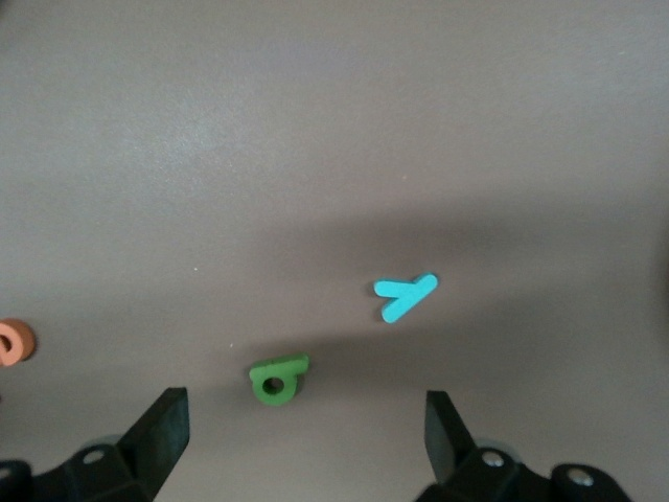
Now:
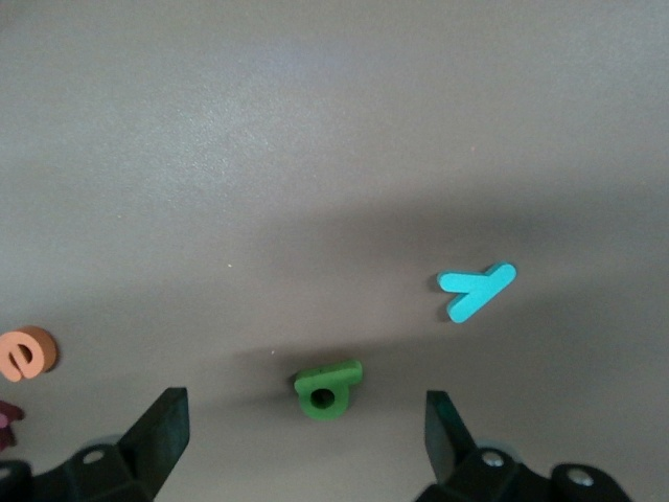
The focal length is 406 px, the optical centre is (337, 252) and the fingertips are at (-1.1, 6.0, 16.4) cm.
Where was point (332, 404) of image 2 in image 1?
[281, 390]
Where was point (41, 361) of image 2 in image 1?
[19, 350]
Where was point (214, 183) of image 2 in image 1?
[184, 197]
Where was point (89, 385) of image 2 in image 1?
[63, 373]
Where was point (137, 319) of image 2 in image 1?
[110, 314]
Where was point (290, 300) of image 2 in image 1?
[247, 300]
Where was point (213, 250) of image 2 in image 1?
[182, 255]
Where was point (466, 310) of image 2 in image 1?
[396, 312]
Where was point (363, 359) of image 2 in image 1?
[308, 352]
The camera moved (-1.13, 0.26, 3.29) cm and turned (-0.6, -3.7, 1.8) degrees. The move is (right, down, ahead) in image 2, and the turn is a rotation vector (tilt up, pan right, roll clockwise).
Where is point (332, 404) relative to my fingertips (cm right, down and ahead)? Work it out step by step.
Same point in image 1: (281, 390)
Lens distortion: small
Corrected for the turn = (281, 390) rotated by (0.6, 3.7, -1.8) degrees = (312, 386)
Disparity in x = 312 - 332 = -20 px
Pixels from centre = 312 - 337 = -25 px
Depth = (focal length · move right - pixels from centre · move ahead) / disparity = (406 · (-1.13) - (-25) · 3.29) / (-20) = (-458.78 - (-82.25)) / (-20) = -376.53 / (-20) = 18.8 cm
Right of the camera = (x - centre x) · depth / focal length = (332 - 337) · 18.8 / 406 = -0.2 cm
Down from the camera = (y - centre y) · depth / focal length = (404 - 252) · 18.8 / 406 = 7.0 cm
Offset = (right, down, depth) - fingertips = (-0.2, 7.0, 18.8) - (-1.1, 6.0, 16.4) = (0.9, 1.0, 2.4) cm
Is that point where the fingertips would close? no
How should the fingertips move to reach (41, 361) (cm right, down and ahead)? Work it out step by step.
Same point in image 1: (19, 350)
Lens distortion: small
Corrected for the turn = (19, 350) rotated by (0.6, 3.7, -1.8) degrees = (63, 350)
Disparity in x = 63 - 41 = 22 px
Pixels from centre = 63 - 337 = -274 px
Depth = (focal length · move right - pixels from centre · move ahead) / disparity = (406 · (-1.13) - (-274) · 3.29) / 22 = (-458.78 - (-901.46)) / 22 = 442.68 / 22 = 20.1 cm
Right of the camera ≈ -14.8 cm
Down from the camera ≈ 5.5 cm
Offset = (right, down, depth) - fingertips = (-14.8, 5.5, 20.1) - (-1.1, 6.0, 16.4) = (-13.7, -0.5, 3.7) cm
Is that point where the fingertips would close? no
